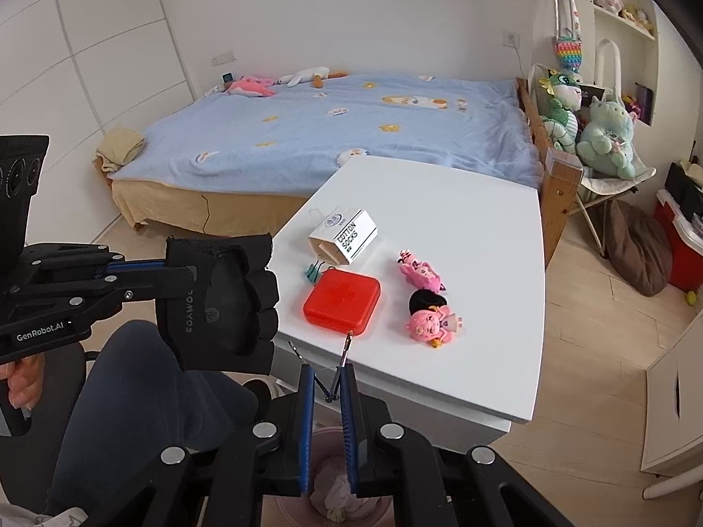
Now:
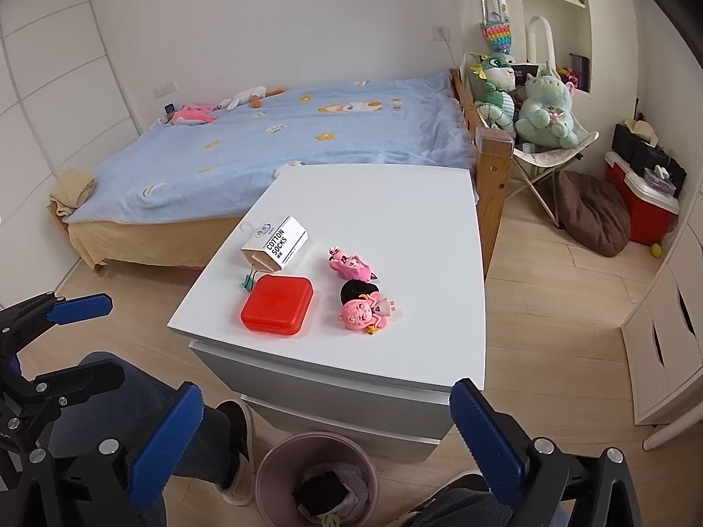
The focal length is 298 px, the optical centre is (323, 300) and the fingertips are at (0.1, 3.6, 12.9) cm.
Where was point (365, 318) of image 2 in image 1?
[433, 331]
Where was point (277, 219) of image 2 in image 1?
[348, 211]
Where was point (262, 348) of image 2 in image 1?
[323, 345]
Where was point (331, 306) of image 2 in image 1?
[397, 311]
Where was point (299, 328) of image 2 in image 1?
[363, 330]
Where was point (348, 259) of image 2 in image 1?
[419, 265]
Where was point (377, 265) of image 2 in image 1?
[445, 275]
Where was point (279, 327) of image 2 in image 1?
[342, 326]
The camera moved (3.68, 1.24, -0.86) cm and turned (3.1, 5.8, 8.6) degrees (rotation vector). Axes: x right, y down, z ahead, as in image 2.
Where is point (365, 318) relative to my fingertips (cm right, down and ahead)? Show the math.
In image 1: (433, 331)
Lens distortion: too large to triangulate
Depth: about 26.1 cm
Right of the camera = (x - centre x) * depth / focal length = (365 - 323) * 26.1 / 298 = 3.7 cm
Down from the camera = (y - centre y) * depth / focal length = (318 - 300) * 26.1 / 298 = 1.6 cm
From the fingertips = (right, down, depth) - fingertips = (3.7, 1.6, 26.1) - (0.1, 3.6, 12.9) = (3.6, -2.0, 13.2) cm
Would the fingertips close on that exact spot? no
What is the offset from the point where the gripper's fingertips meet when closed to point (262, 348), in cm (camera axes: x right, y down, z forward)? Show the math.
In image 1: (323, 345)
Lens distortion: small
Without the rotation = (323, 345) rotated by (-3.1, -5.8, -8.6) degrees = (301, 364)
Shift in x = 301 - 262 = 39 px
Pixels from centre = 301 - 323 = -22 px
Depth = (focal length * move right - pixels from centre * move ahead) / shift = (298 * 3.68 - (-22) * (-0.86)) / 39 = (1096.64 - 18.92) / 39 = 1077.72 / 39 = 27.6 cm
Right of the camera: about -5.9 cm
Down from the camera: about 4.6 cm
From the fingertips = (right, down, depth) - fingertips = (-5.9, 4.6, 27.6) - (0.1, 3.6, 12.9) = (-6.0, 1.0, 14.7) cm
Would the fingertips close on that exact spot? no
